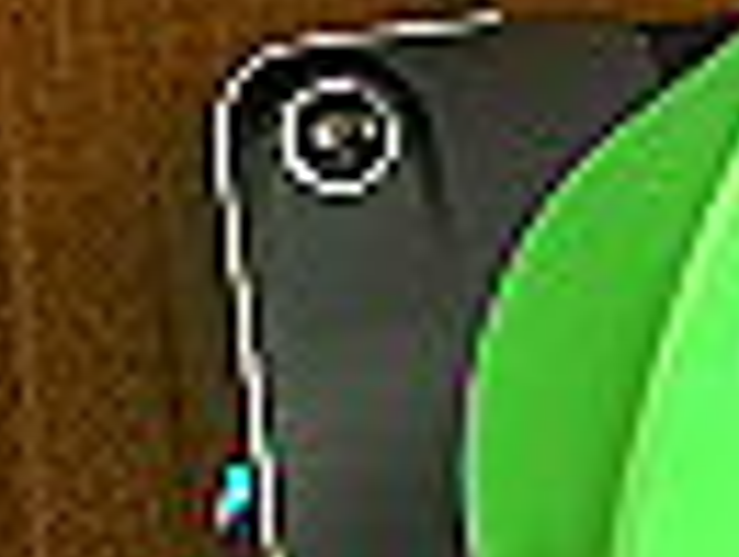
**Question:** Tell me the distance from the viewpoint to the spot at pixel (289, 358). I need it in inches. Roughly is fine. Just the number.
**Answer:** 18

**Question:** At what distance from the camera does the spot at pixel (267, 449) appear? I need it in inches. Roughly is fine. Just the number.
**Answer:** 18

**Question:** Estimate the distance from the camera to the spot at pixel (585, 107). I need it in inches. Roughly is fine. Just the number.
**Answer:** 20

**Question:** Is the distance from the camera to the spot at pixel (517, 107) smaller than the distance from the camera to the spot at pixel (28, 187)? (Y/N)
**Answer:** Y

**Question:** how far away is the spot at pixel (108, 164) from the camera in this shot
I need it in inches. Roughly is fine. Just the number.
**Answer:** 29

